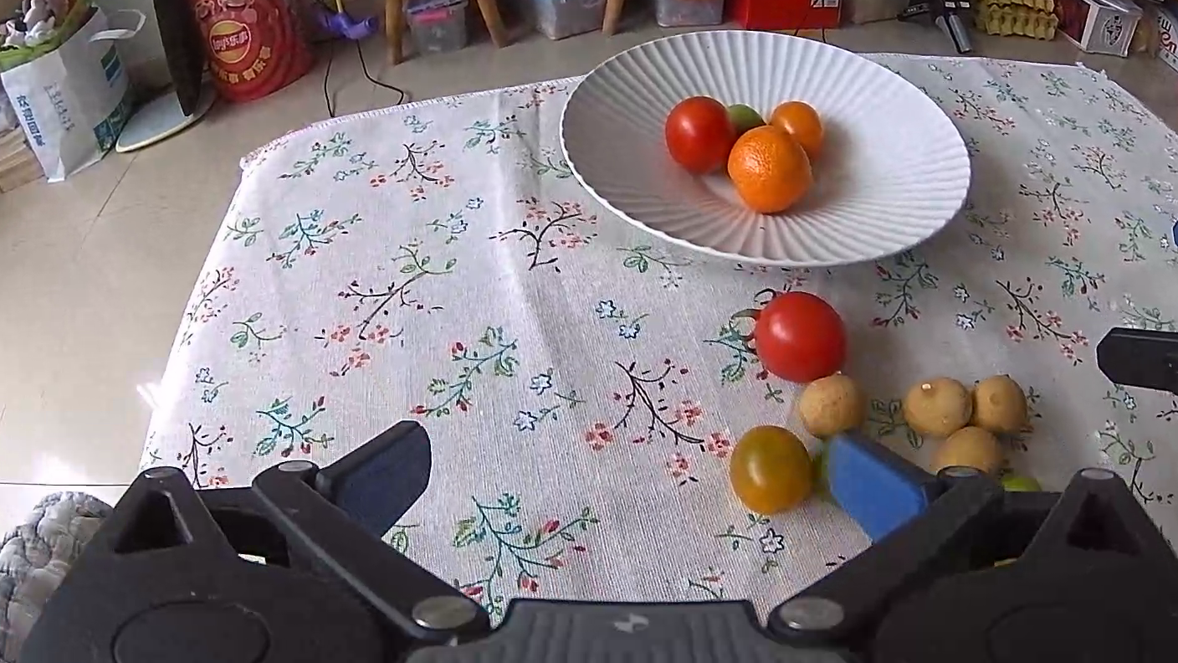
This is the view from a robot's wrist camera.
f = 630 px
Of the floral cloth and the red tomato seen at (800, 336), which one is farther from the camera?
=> floral cloth
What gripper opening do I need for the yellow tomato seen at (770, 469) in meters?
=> 0.028
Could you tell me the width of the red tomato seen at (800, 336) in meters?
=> 0.035
